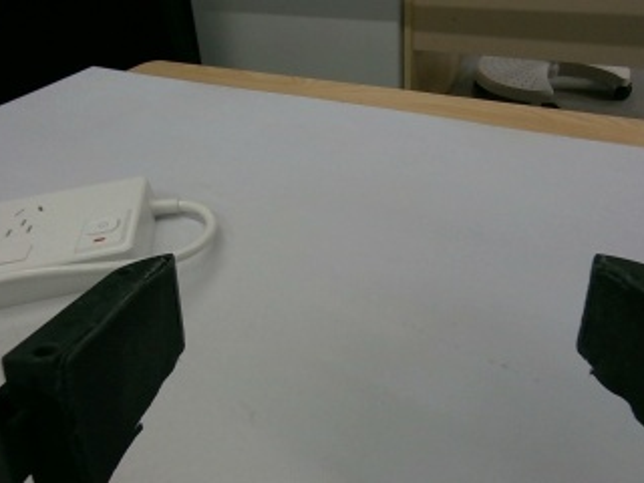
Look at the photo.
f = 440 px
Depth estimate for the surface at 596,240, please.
That's 10.0in.

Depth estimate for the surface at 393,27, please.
That's 52.9in.

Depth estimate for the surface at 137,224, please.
That's 11.0in.

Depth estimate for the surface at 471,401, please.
That's 7.4in.

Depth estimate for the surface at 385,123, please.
That's 15.7in.

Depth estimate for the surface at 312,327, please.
That's 9.0in.

